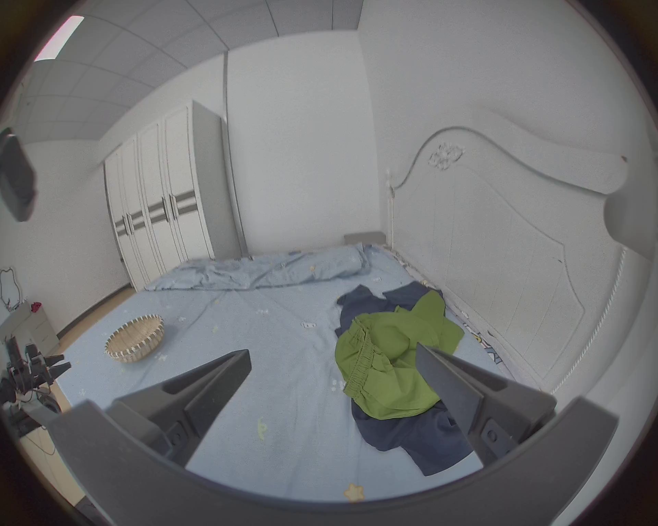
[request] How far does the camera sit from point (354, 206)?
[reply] 1.809 m.
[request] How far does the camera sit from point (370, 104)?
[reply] 1.402 m.
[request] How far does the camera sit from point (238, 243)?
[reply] 1.902 m.
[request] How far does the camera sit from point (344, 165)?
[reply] 1.662 m.
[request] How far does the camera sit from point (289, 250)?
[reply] 1.949 m.
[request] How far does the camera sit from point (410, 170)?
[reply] 0.822 m.
